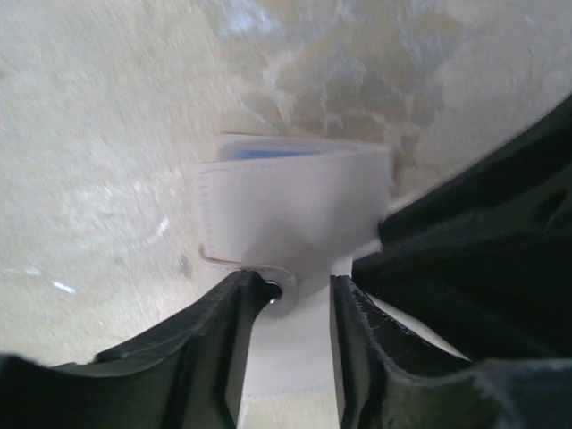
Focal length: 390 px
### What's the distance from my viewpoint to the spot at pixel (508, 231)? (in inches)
3.3 inches.

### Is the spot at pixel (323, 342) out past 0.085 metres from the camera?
Yes.

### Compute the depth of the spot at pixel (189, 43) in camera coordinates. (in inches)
6.1 inches.

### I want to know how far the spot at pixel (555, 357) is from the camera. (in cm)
9.6 centimetres.

